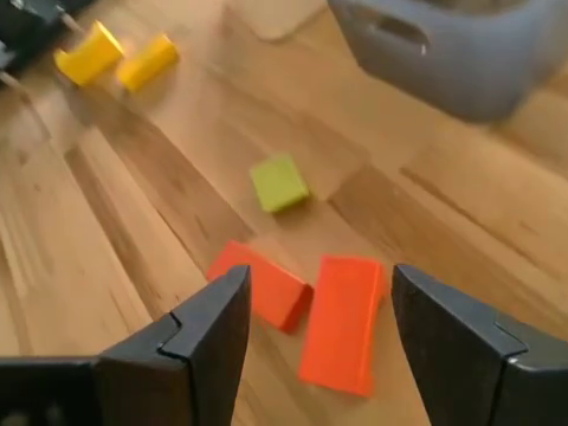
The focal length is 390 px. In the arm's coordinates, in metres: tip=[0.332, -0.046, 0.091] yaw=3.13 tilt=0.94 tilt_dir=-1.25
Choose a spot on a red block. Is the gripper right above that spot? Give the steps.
Red block: at (349, 290)
Where the gripper would land: (392, 344)
Error right in the picture ≈ -0.013 m
Error up in the picture ≈ 0.022 m
Picture right, in the arm's axes = (cos(yaw), sin(yaw)) = (cos(3.13), sin(3.13)) = (-1.000, 0.012)
Picture up, in the arm's axes = (-sin(yaw), cos(yaw)) = (-0.012, -1.000)
Move = error right × picture right + error up × picture up = -0.013 × (-1.000, 0.012) + 0.022 × (-0.012, -1.000) = (0.013, -0.022) m
Target = tip + move = (0.332, -0.046) + (0.013, -0.022) = (0.345, -0.068) m
Distance to move = √(0.013² + (-0.022)²) = 0.026 m
Lined up (within 0.02 m)? 0.026 ≥ 0.02, so no
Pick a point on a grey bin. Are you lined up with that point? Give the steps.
Grey bin: at (468, 52)
Where the gripper would land: (392, 344)
Error right in the picture ≈ 0.060 m
Error up in the picture ≈ 0.115 m
Picture right, in the arm's axes = (cos(yaw), sin(yaw)) = (cos(3.13), sin(3.13)) = (-1.000, 0.012)
Picture up, in the arm's axes = (-sin(yaw), cos(yaw)) = (-0.012, -1.000)
Move = error right × picture right + error up × picture up = 0.060 × (-1.000, 0.012) + 0.115 × (-0.012, -1.000) = (-0.061, -0.114) m
Target = tip + move = (0.332, -0.046) + (-0.061, -0.114) = (0.271, -0.160) m
Distance to move = √((-0.061)² + (-0.114)²) = 0.129 m
Lined up (within 0.02 m)? 0.129 ≥ 0.02, so no
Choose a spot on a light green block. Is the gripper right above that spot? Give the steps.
Light green block: at (281, 187)
Where the gripper would land: (392, 344)
Error right in the picture ≈ -0.053 m
Error up in the picture ≈ 0.094 m
Picture right, in the arm's axes = (cos(yaw), sin(yaw)) = (cos(3.13), sin(3.13)) = (-1.000, 0.012)
Picture up, in the arm's axes = (-sin(yaw), cos(yaw)) = (-0.012, -1.000)
Move = error right × picture right + error up × picture up = -0.053 × (-1.000, 0.012) + 0.094 × (-0.012, -1.000) = (0.052, -0.095) m
Target = tip + move = (0.332, -0.046) + (0.052, -0.095) = (0.384, -0.141) m
Distance to move = √(0.052² + (-0.095)²) = 0.108 m
Lined up (within 0.02 m)? 0.108 ≥ 0.02, so no
